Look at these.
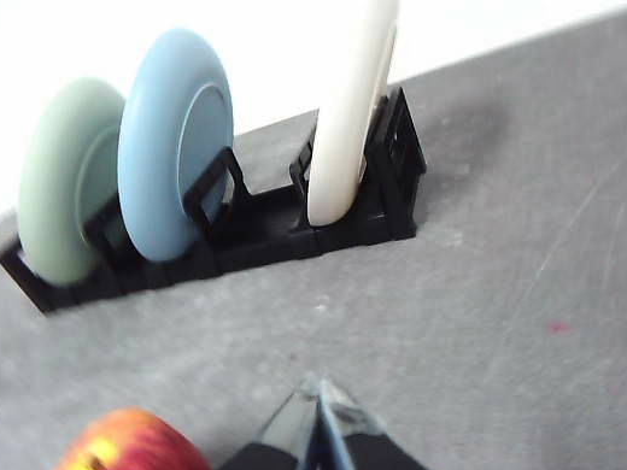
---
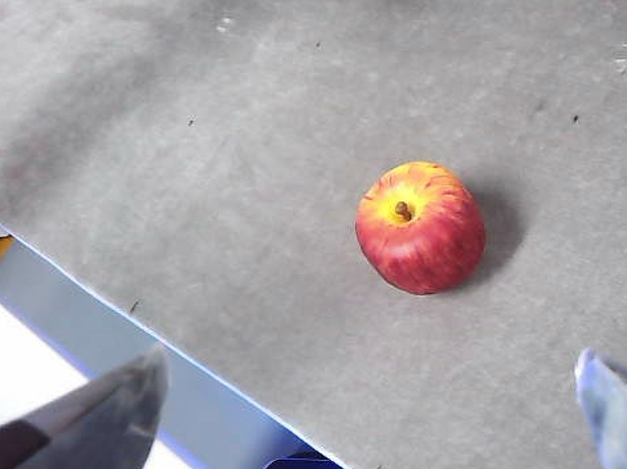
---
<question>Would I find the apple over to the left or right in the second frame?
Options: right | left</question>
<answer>right</answer>
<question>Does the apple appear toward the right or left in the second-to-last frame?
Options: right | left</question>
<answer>left</answer>
